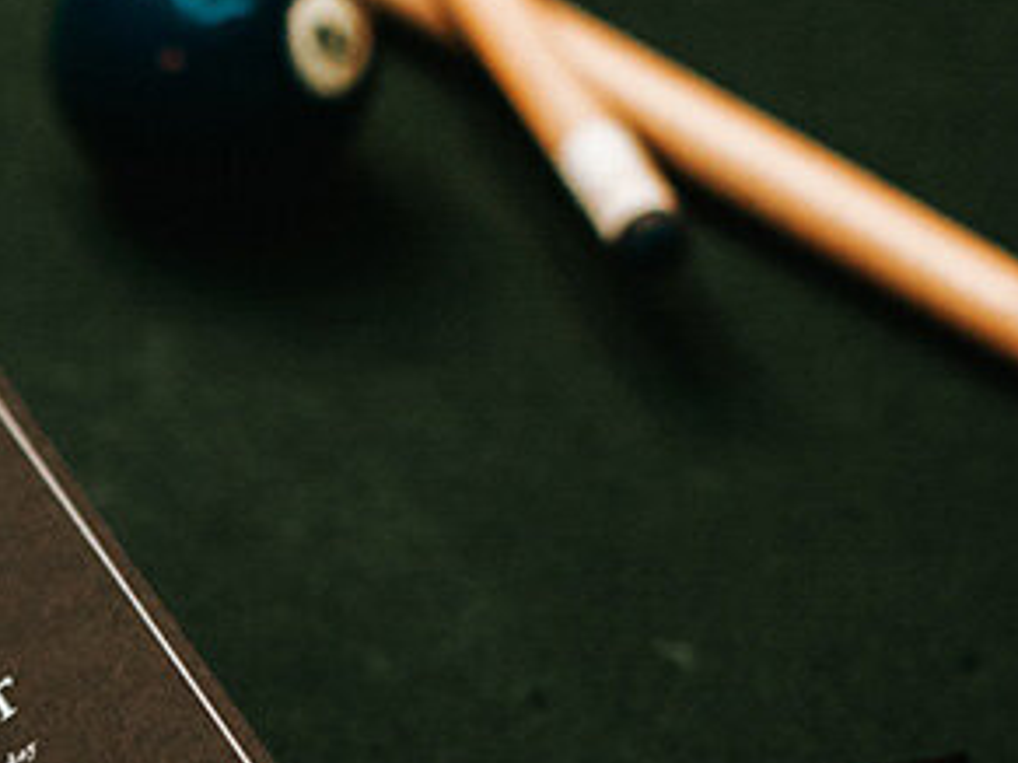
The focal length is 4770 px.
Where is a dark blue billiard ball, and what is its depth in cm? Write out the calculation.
Position in the image: (211, 54)
Edges: (54, 43), (372, 64)
Size in the image = √((372 − 54)² + (64 − 43)²) = 319 px
True size ≈ 5.7 cm
Distance from the camera = focal length × true size ÷ size in the image = 4770 × 5.7 ÷ 319 = 85.2 cm
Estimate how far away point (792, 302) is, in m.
0.875
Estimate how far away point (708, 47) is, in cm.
91.8
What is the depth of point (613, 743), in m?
0.793
